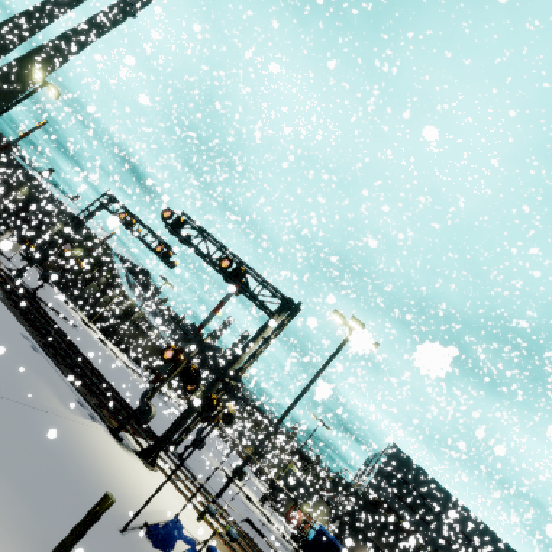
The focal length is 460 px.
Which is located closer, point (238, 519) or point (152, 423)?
point (238, 519)

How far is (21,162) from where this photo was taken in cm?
6746

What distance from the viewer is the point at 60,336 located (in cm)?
2754

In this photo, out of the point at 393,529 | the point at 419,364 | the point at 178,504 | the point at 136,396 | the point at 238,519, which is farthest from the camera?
the point at 393,529

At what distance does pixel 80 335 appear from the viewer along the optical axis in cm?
4000

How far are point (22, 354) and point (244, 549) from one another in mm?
12335

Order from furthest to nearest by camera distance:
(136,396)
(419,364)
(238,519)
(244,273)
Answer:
(136,396) > (238,519) > (244,273) > (419,364)

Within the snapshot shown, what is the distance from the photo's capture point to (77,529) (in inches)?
298

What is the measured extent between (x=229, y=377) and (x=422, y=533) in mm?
46168

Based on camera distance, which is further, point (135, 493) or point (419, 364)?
point (135, 493)

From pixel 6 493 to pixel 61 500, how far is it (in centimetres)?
184

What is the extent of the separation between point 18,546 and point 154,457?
1258cm

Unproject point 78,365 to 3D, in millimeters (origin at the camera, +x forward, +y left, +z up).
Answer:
(24238, 10085, -4403)

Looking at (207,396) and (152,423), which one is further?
(152,423)

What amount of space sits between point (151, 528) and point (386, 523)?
46.5 m

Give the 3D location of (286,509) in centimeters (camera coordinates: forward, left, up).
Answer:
(6366, -121, -2941)

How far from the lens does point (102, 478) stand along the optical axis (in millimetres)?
12916

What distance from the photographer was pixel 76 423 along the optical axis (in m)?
15.1

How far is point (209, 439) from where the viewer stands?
73165 mm

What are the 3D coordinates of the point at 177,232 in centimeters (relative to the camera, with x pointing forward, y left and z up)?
(2282, 491, 229)

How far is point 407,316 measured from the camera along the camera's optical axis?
31.5 ft

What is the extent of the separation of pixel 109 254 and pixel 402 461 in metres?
44.3

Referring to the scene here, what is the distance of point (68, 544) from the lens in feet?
24.6
